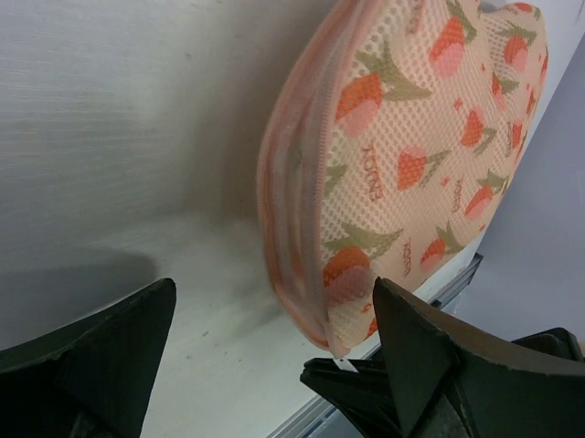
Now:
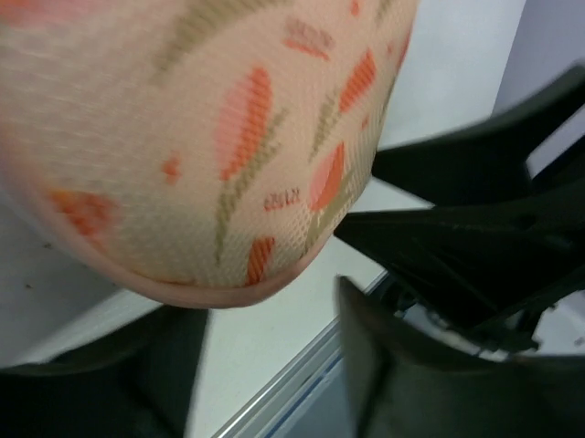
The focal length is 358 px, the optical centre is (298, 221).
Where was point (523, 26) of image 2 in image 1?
[533, 144]
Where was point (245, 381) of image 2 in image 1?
[273, 418]
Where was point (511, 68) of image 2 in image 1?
[518, 176]
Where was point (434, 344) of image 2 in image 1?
on the gripper
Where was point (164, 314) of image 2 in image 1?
on the gripper
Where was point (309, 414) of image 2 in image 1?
out of view
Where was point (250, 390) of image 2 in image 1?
[274, 425]
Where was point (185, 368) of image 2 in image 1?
on the gripper
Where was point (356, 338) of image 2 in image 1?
on the gripper
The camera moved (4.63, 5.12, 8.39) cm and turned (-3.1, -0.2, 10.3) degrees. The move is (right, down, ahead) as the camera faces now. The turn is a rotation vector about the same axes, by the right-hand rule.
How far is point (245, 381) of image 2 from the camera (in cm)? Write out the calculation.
Same point in image 1: (273, 418)
Lens distortion: small
Corrected for the turn = (273, 418) rotated by (3.1, 0.2, -10.3) degrees = (308, 395)
Disparity in x = 308 − 245 = 63 px
Pixels from centre = 308 − 298 = 10 px
Depth = (focal length × move right − pixels from centre × move ahead) / disparity = (358 × 4.63 − 10 × 8.39) / 63 = (1657.54 − 83.9) / 63 = 1573.64 / 63 = 25.0 cm
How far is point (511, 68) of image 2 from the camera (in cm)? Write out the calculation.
Same point in image 1: (518, 176)
Lens distortion: small
Corrected for the turn = (518, 176) rotated by (3.1, 0.2, -10.3) degrees = (509, 117)
Disparity in y = 117 − 68 = 49 px
Pixels from centre = 117 − 221 = -104 px
Depth = (focal length × move down − pixels from centre × move ahead) / disparity = (358 × 5.12 − (-104) × 8.39) / 49 = (1832.96 − (-872.56)) / 49 = 2705.52 / 49 = 55.2 cm
